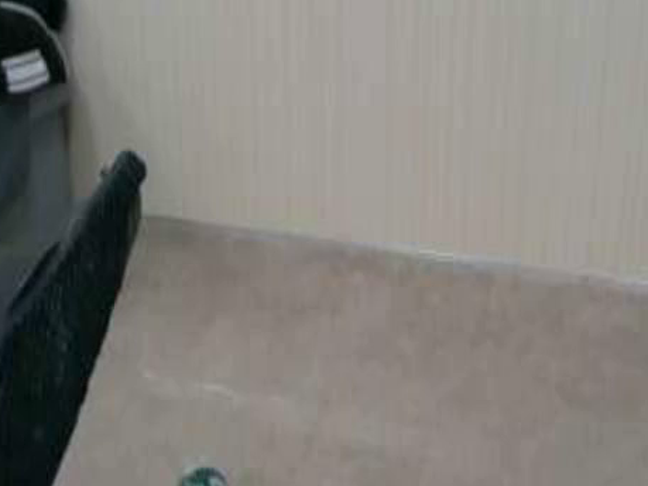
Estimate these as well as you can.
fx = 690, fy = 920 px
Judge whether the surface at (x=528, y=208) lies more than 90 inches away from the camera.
no
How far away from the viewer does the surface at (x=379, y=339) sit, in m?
Looks like 1.059 meters.
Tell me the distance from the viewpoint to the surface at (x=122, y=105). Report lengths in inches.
I'd say 54.4 inches.
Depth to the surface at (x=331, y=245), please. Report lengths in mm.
Close to 1309 millimeters.
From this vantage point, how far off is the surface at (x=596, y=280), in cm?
Roughly 118.3 centimeters from the viewpoint.
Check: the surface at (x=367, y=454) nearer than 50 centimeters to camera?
no
